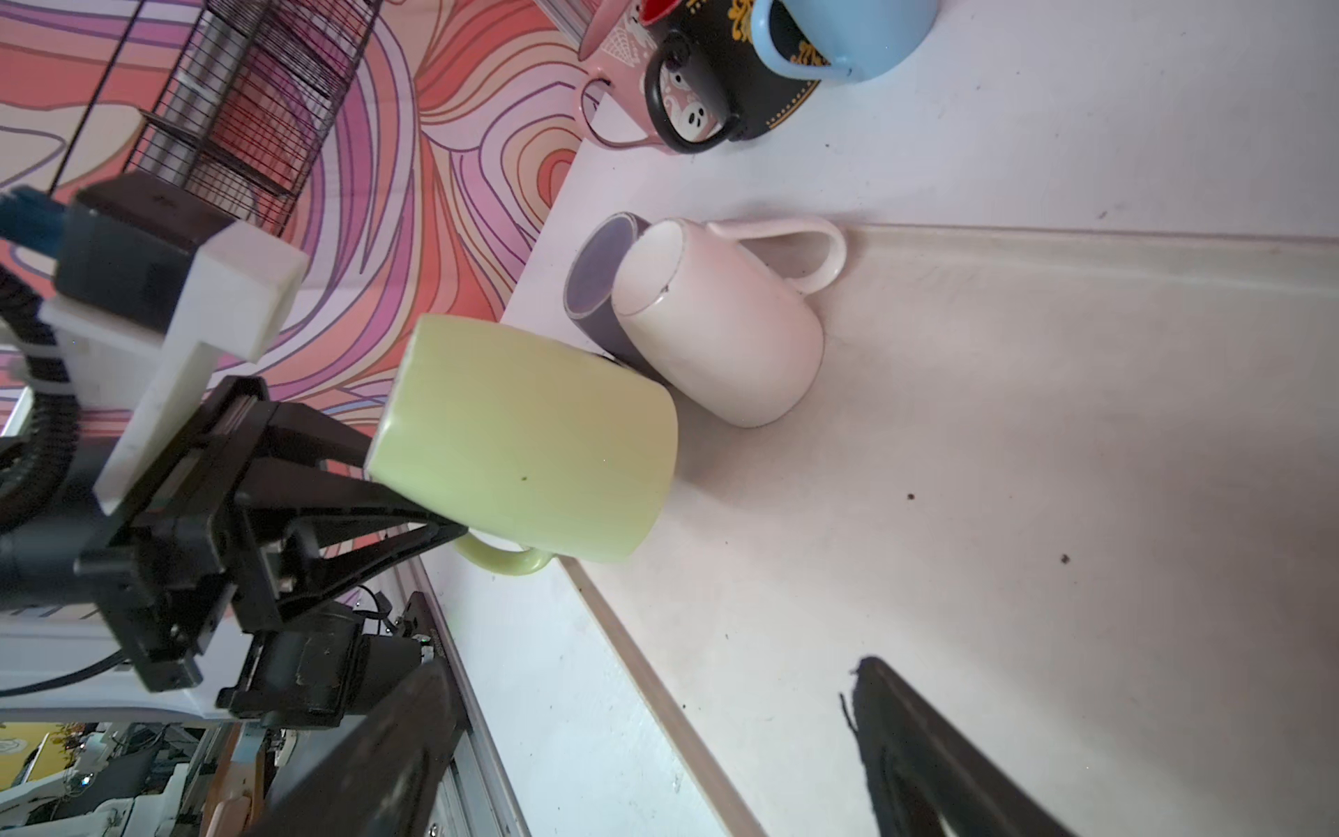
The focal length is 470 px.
**With fingers that open to 0.15 m, is the white mug at x=718, y=321 too wide for the gripper to close around it?**
no

**To get to the green mug at x=527, y=440 in this view, which way must the light blue mug at x=862, y=33 slide, left or right?**
left

**The direction from the light blue mug at x=862, y=33 to the white mug at x=718, y=321 in the image: down or up?**
down

**Using the green mug at x=527, y=440 as the baseline, is the light blue mug at x=862, y=33 farther from the camera or closer to it?**
farther

**Quick one: the green mug at x=527, y=440 wider than 0.2 m?**
no

**To drag the light blue mug at x=862, y=33 across to the green mug at x=527, y=440, does it go up or down in the image?**
down

